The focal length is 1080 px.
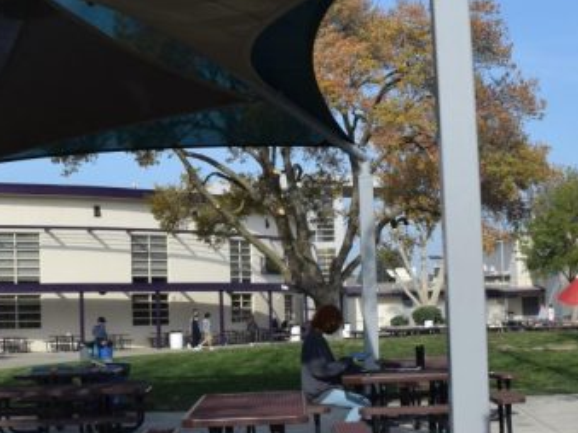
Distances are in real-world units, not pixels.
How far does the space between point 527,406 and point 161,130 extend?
605 cm

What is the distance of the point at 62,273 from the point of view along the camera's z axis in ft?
156

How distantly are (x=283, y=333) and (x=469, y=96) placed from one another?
47509 millimetres

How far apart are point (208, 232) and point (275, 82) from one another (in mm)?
20254

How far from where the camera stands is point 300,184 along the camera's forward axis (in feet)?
97.3

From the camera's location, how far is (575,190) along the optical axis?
200 feet

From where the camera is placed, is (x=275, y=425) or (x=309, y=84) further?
(x=309, y=84)

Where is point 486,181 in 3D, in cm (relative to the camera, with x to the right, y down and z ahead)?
(569, -102, 3294)

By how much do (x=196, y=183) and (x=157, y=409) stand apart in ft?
43.2

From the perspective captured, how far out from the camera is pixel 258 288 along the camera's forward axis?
53199 millimetres

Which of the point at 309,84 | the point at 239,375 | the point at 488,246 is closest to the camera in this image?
the point at 309,84

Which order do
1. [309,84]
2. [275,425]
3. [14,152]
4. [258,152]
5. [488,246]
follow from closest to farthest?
[275,425] < [309,84] < [14,152] < [258,152] < [488,246]

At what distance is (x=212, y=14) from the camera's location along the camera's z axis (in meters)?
8.38

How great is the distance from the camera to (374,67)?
27549mm

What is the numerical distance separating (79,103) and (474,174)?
274 inches

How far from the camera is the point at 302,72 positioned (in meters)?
10.8

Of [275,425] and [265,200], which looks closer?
[275,425]

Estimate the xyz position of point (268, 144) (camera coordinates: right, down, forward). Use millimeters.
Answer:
(-277, -925, 13951)

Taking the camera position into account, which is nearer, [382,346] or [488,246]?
[382,346]

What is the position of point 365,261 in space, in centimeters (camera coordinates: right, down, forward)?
(83, 50, 1231)

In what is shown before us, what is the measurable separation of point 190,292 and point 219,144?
3817cm

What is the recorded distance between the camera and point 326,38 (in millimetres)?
28264

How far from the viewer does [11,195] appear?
46.6 meters
